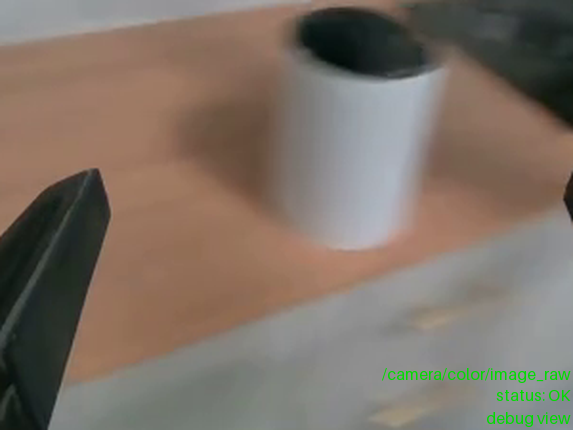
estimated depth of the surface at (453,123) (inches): 32.9
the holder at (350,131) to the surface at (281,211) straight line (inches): 4.8
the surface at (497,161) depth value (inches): 30.8
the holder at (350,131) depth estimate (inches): 21.1
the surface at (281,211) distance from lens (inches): 24.3
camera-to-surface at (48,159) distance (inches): 26.6
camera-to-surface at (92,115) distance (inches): 29.4
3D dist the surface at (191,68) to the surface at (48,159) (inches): 10.2
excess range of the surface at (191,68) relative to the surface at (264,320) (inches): 11.2
